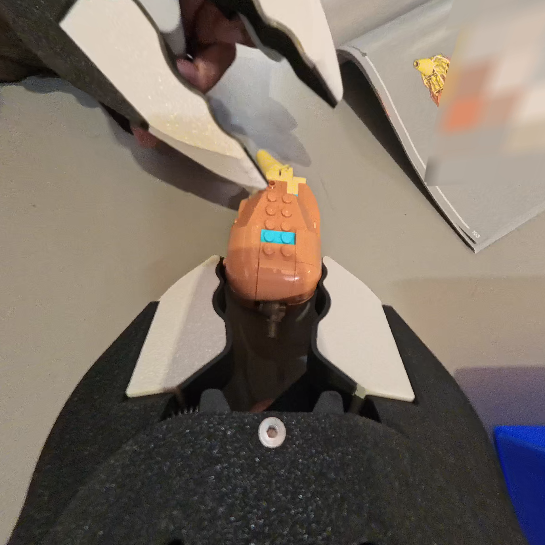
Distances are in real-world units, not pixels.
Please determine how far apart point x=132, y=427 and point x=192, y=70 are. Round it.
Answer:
17 cm
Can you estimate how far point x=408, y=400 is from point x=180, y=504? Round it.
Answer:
6 cm
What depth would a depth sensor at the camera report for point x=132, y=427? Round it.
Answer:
5 cm
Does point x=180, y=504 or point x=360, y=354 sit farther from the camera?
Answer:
Point x=360, y=354
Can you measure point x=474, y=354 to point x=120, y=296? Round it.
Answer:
22 cm
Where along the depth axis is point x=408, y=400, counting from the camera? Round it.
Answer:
6 cm
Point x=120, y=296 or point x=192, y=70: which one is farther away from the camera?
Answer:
Point x=120, y=296
